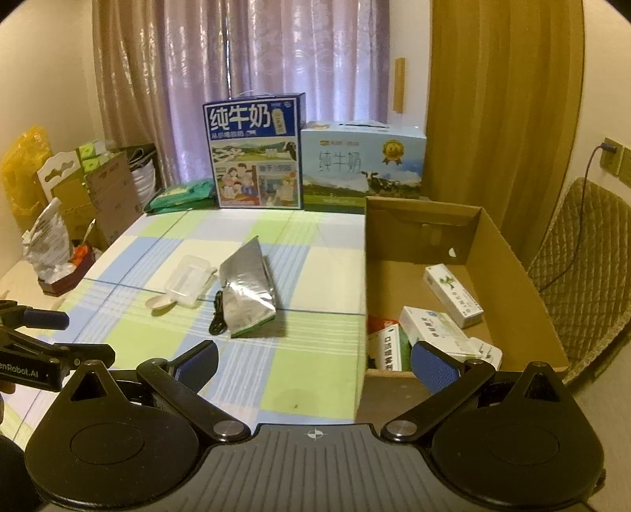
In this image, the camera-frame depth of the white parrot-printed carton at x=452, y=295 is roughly 43 centimetres.
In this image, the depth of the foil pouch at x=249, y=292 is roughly 43 centimetres.
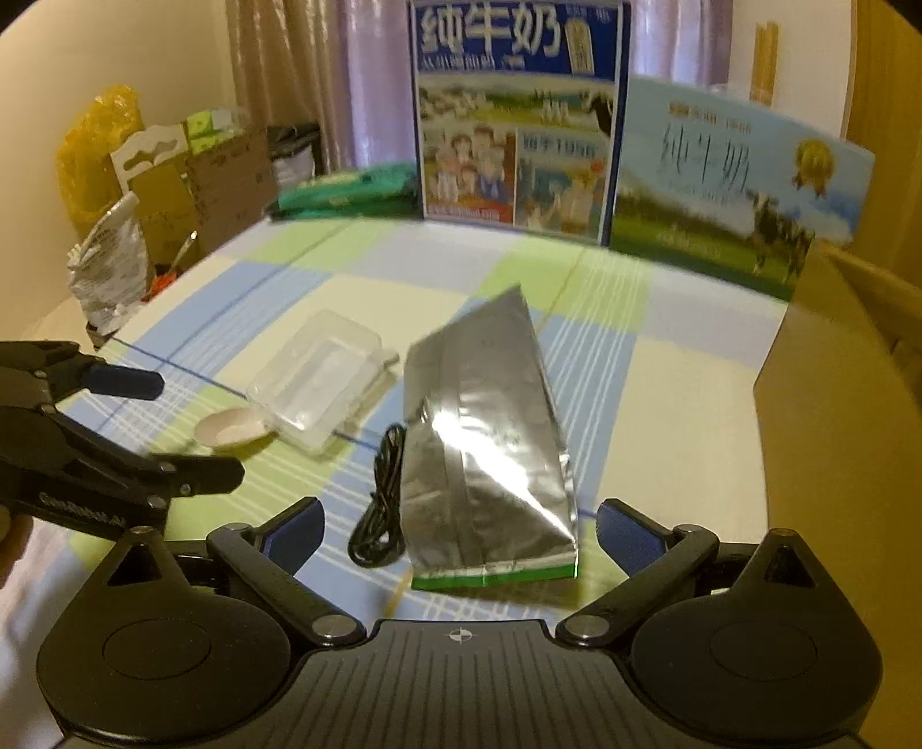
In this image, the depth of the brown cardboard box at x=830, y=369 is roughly 16 centimetres.
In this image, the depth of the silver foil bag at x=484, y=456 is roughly 19 centimetres.
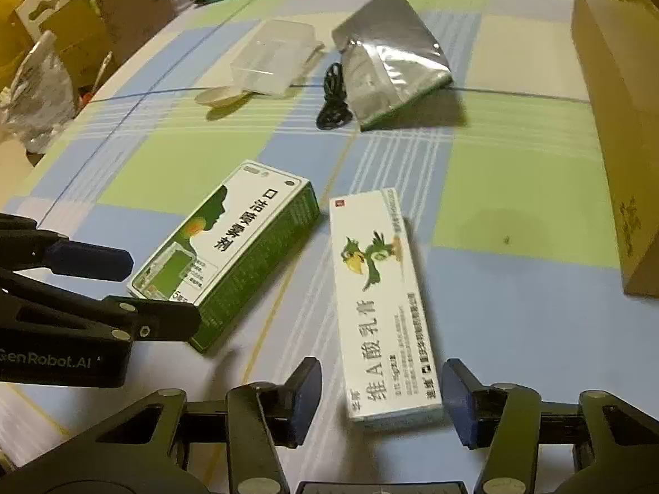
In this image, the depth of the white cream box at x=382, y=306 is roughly 17 centimetres.
